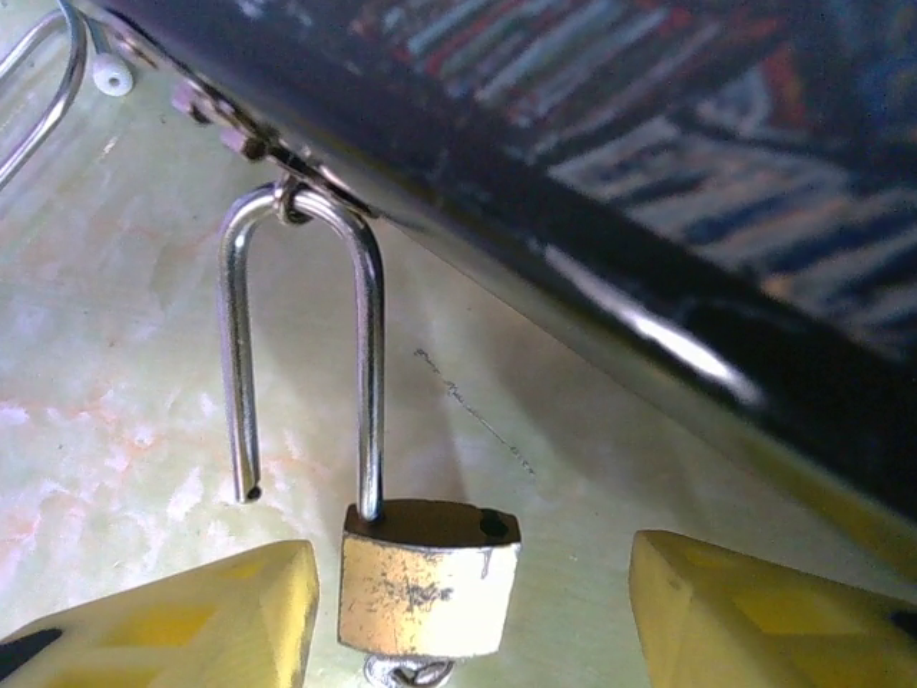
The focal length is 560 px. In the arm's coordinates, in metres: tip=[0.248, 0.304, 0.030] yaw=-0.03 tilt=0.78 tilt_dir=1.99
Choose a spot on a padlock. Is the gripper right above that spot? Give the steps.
Padlock: at (427, 574)
Going straight down, the gripper lands at: (473, 563)
Error right in the picture ~ -0.006 m
Error up in the picture ~ -0.001 m
Picture right, in the arm's axes = (cos(yaw), sin(yaw)) = (cos(-0.03), sin(-0.03)) = (1.000, -0.030)
Picture up, in the arm's axes = (-sin(yaw), cos(yaw)) = (0.030, 1.000)
Move = error right * picture right + error up * picture up = -0.006 * (1.000, -0.030) + (-0.001) * (0.030, 1.000) = (-0.006, -0.001) m
New position = tip + move = (0.248, 0.304) + (-0.006, -0.001) = (0.242, 0.303) m
Distance to move = sqrt((-0.006)**2 + (-0.001)**2) = 0.006 m
Lined up (within 0.02 m)? 0.006 < 0.02, so yes
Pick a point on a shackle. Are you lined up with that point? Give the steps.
Shackle: at (370, 359)
Going straight down, the gripper lands at: (473, 563)
Error right in the picture ~ -0.007 m
Error up in the picture ~ 0.032 m
Picture right, in the arm's axes = (cos(yaw), sin(yaw)) = (cos(-0.03), sin(-0.03)) = (1.000, -0.030)
Picture up, in the arm's axes = (-sin(yaw), cos(yaw)) = (0.030, 1.000)
Move = error right * picture right + error up * picture up = -0.007 * (1.000, -0.030) + 0.032 * (0.030, 1.000) = (-0.006, 0.032) m
New position = tip + move = (0.248, 0.304) + (-0.006, 0.032) = (0.242, 0.336) m
Distance to move = sqrt((-0.006)**2 + 0.032**2) = 0.033 m
Lined up (within 0.02 m)? 0.033 >= 0.02, so no
